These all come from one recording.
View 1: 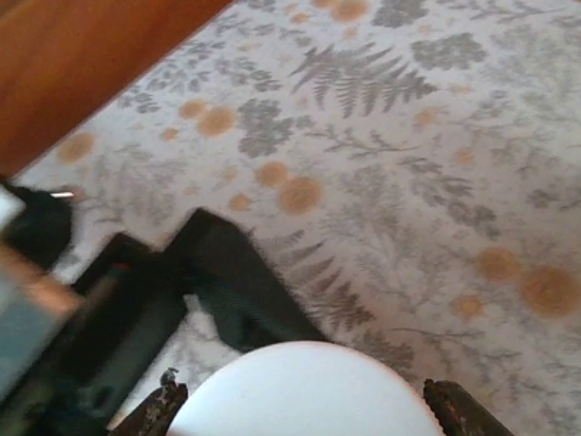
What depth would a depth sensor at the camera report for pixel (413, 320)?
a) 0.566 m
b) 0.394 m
b)
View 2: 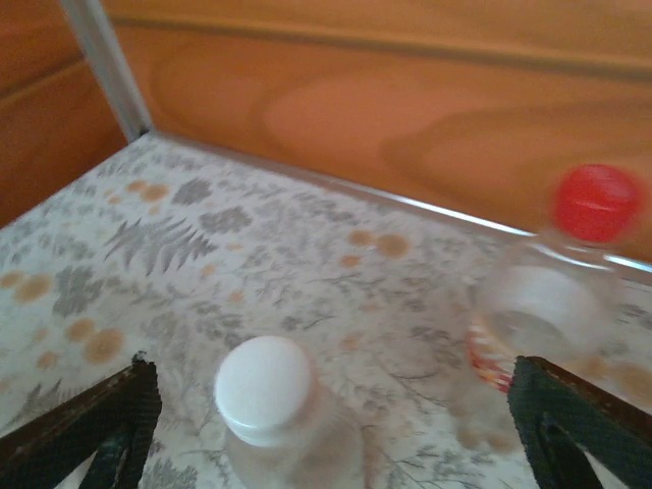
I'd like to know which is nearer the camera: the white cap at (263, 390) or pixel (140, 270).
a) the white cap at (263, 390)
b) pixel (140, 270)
a)
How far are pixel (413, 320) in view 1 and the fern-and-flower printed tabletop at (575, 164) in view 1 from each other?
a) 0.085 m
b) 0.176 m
b)
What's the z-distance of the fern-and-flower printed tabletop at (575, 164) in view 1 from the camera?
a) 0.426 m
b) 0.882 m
a)
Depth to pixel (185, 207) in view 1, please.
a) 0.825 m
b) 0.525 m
b)
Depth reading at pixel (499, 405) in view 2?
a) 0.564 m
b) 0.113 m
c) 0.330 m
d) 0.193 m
c)
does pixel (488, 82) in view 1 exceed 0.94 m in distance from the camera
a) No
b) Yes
a)
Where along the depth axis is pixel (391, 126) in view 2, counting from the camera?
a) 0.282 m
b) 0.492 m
b)
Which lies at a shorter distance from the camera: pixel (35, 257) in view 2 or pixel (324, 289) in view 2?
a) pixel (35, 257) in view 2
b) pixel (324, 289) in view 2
b)
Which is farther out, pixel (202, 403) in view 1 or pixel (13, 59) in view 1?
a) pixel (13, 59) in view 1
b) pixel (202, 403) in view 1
a)
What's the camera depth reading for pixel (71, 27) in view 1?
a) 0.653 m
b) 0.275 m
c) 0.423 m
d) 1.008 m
a)
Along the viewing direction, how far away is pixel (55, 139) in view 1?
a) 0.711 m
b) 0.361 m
a)
